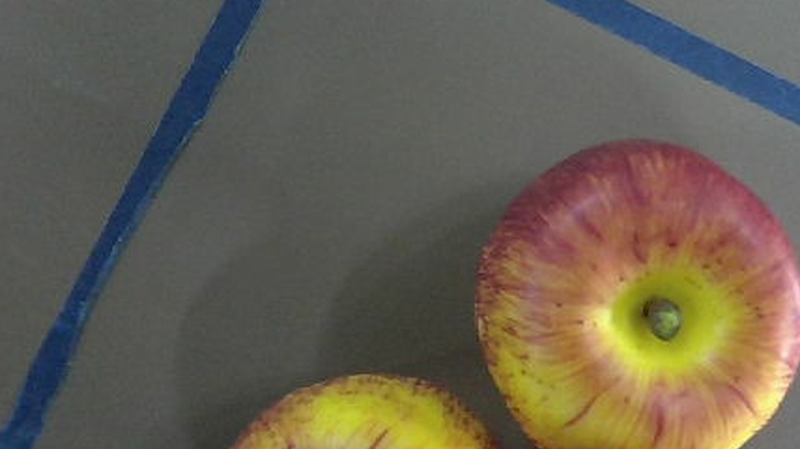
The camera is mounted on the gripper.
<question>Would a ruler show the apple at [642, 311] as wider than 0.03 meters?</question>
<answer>yes</answer>
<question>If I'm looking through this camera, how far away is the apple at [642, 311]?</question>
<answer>17.3 centimeters</answer>
